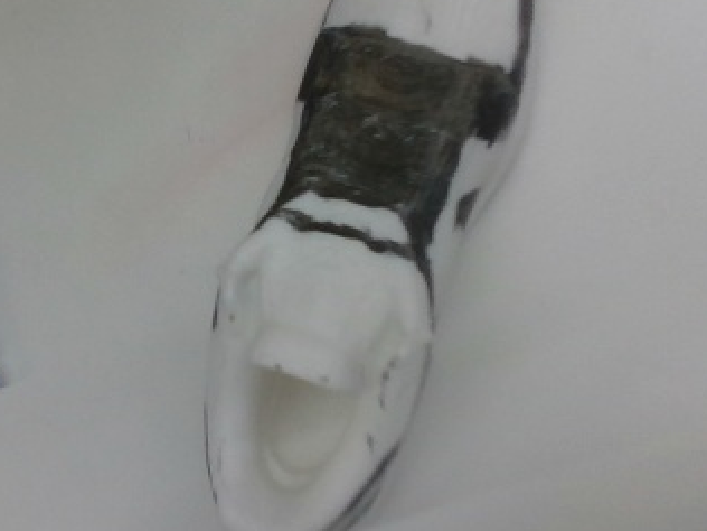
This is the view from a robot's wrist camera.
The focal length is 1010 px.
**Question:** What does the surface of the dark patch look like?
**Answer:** It looks streaky and uneven, blackish-brown with paler scuffs or smudges.

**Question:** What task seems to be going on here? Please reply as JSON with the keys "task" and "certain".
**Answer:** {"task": "unclear, possibly viewing or approaching an object on a pale surface", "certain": false}

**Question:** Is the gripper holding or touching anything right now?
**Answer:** No gripper fingers can be made out in the photo, so nothing can be seen being held or touched by them.

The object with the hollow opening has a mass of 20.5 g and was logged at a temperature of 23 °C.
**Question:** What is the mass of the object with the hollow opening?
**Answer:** Its mass is 20.5 g.

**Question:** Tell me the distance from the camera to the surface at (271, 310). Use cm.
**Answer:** 20.5 cm.

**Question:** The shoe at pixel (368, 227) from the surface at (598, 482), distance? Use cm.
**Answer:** 9.9 cm.

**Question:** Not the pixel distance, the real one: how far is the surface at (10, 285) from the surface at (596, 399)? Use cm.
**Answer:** 15.9 cm.

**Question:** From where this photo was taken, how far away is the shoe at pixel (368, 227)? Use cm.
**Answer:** 21.2 cm.

